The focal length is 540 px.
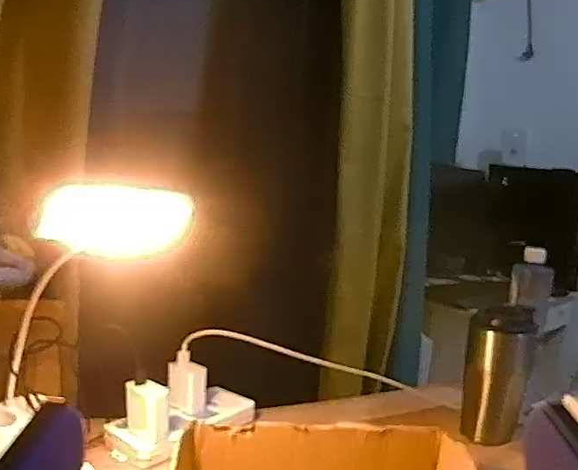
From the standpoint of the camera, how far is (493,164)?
203.7cm

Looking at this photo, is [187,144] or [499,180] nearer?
[187,144]

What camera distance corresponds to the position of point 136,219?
0.392 metres

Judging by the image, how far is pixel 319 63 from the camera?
1.320 meters

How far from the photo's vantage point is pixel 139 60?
1.010 m

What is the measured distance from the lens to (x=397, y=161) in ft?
4.068

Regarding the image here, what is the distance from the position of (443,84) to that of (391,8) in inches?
26.54

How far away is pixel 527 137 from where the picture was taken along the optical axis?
84.64 inches

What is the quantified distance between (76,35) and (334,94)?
783 millimetres

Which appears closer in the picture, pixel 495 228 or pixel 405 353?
pixel 405 353

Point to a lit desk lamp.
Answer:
(117, 219)

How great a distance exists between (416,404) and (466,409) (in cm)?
12.3

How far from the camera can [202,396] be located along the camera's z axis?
24.11 inches

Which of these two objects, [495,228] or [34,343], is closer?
[34,343]

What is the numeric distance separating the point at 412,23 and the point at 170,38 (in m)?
0.595

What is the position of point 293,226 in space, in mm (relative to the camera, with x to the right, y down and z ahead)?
(10, -21, 1272)

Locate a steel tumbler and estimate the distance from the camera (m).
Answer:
(496, 376), 0.584 m

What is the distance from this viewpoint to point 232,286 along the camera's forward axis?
47.75 inches

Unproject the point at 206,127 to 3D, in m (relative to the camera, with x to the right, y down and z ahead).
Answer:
(-0.185, -0.240, 1.167)
